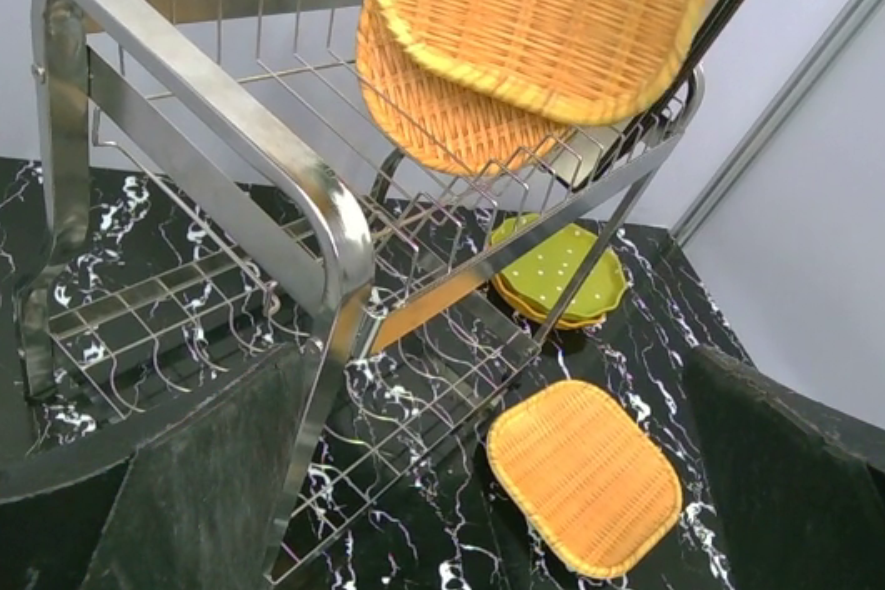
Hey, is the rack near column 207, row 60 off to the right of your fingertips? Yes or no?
no
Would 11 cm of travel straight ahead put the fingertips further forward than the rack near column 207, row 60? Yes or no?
no
